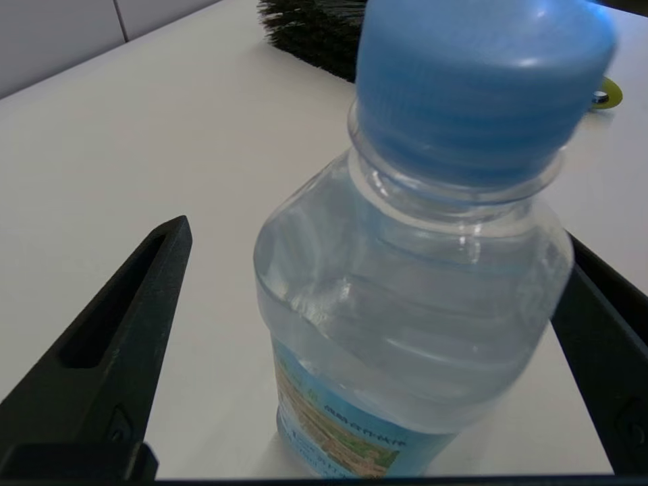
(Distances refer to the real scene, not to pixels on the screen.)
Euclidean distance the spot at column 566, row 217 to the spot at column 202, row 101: 273 millimeters
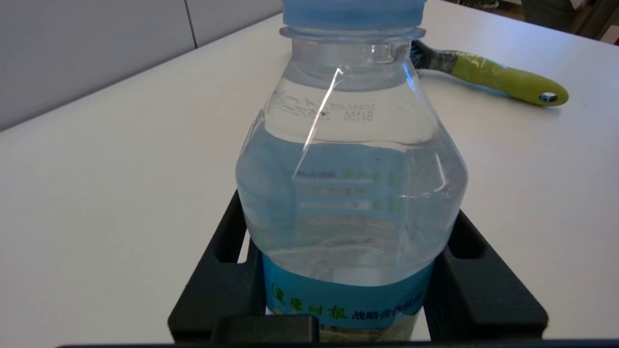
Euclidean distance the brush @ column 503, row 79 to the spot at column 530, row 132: 66 millimeters
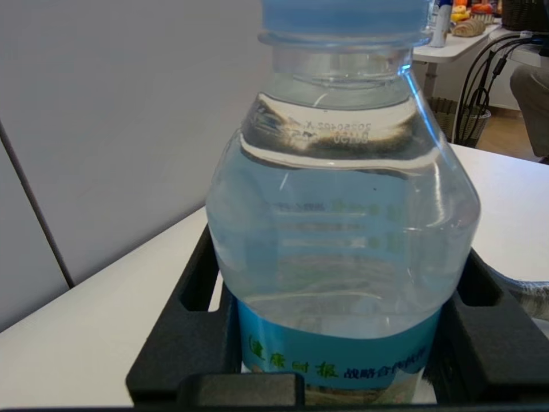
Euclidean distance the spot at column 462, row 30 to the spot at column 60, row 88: 1379 millimeters
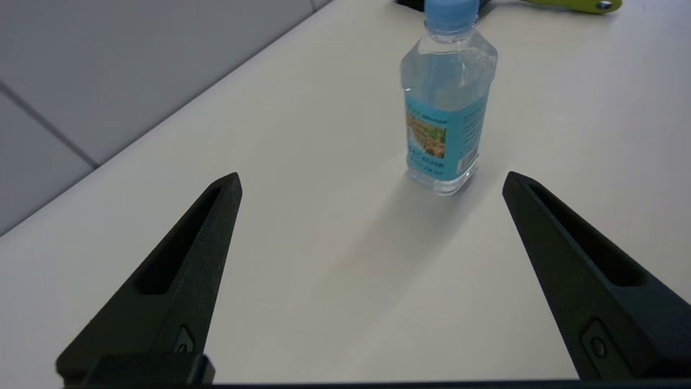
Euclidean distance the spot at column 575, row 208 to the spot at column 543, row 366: 137 millimeters
